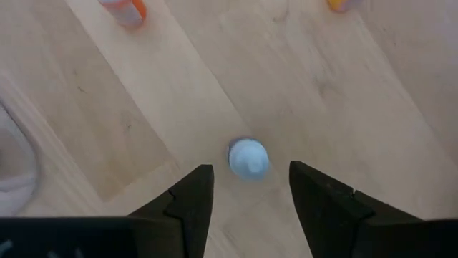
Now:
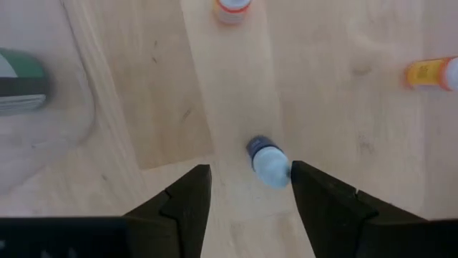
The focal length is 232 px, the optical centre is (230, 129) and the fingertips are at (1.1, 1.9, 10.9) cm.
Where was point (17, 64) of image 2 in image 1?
out of view
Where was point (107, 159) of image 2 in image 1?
[67, 203]
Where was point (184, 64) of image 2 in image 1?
[109, 80]
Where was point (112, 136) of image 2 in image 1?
[64, 177]
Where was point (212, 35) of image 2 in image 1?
[126, 44]
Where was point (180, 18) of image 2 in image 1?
[86, 35]
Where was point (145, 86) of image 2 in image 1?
[81, 117]
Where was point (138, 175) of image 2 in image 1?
[103, 207]
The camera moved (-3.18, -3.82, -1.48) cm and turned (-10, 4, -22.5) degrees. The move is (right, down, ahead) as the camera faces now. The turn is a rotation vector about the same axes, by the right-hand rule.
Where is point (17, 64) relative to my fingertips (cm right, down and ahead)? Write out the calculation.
Same point in image 1: out of view, so can't triangulate
Depth by eye: about 11.8 cm
Right of the camera: about -11.0 cm
Down from the camera: about -3.4 cm
Offset = (right, down, depth) - fingertips = (-11.0, -3.4, 11.8) - (1.1, 1.9, 10.9) = (-12.1, -5.3, 0.9) cm
Between the fingers? no
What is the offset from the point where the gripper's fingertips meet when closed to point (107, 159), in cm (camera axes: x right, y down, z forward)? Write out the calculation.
Same point in image 1: (67, 203)
Lens distortion: small
Without the rotation = (67, 203) rotated by (10, -4, 22.5) degrees = (36, 91)
Parallax in x = 36 - 107 = -71 px
Pixels from centre = 36 - 230 = -194 px
Depth = (focal length * move right - pixels from centre * move ahead) / parallax = (232 * (-3.18) - (-194) * (-1.48)) / (-71) = (-737.76 - 287.12) / (-71) = -1024.88 / (-71) = 14.4 cm
Right of the camera = (x - centre x) * depth / focal length = (107 - 230) * 14.4 / 232 = -7.6 cm
Down from the camera = (y - centre y) * depth / focal length = (159 - 129) * 14.4 / 232 = 1.9 cm
Offset = (right, down, depth) - fingertips = (-7.6, 1.9, 14.4) - (1.1, 1.9, 10.9) = (-8.7, 0.0, 3.5) cm
Between the fingers? no
